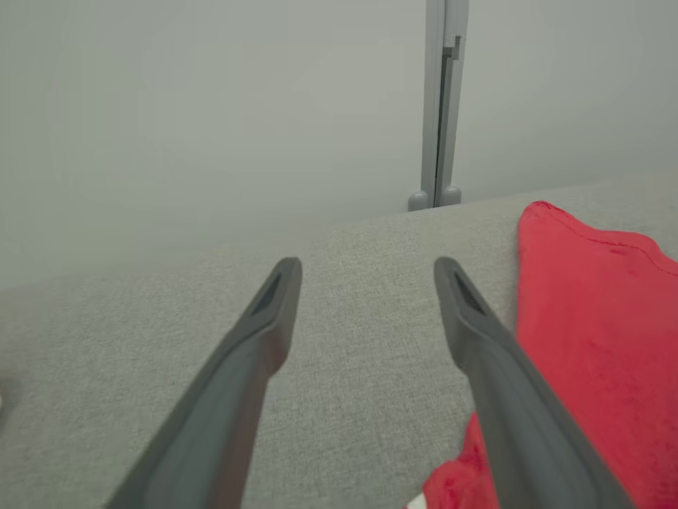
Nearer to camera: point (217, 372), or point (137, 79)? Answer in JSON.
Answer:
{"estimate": "point (217, 372)"}
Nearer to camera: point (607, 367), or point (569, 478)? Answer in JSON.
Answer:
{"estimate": "point (569, 478)"}
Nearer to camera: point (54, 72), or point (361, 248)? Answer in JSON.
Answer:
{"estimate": "point (361, 248)"}
